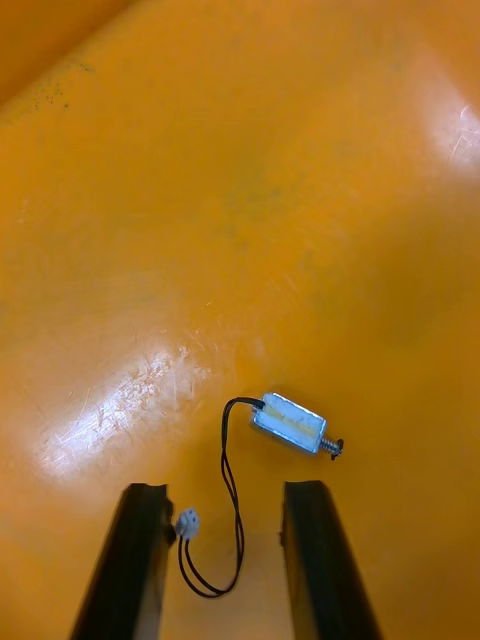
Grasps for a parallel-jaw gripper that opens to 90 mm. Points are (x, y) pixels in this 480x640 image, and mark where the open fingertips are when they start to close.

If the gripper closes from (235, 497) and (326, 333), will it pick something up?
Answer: Yes

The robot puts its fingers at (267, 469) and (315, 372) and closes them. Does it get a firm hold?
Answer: Yes

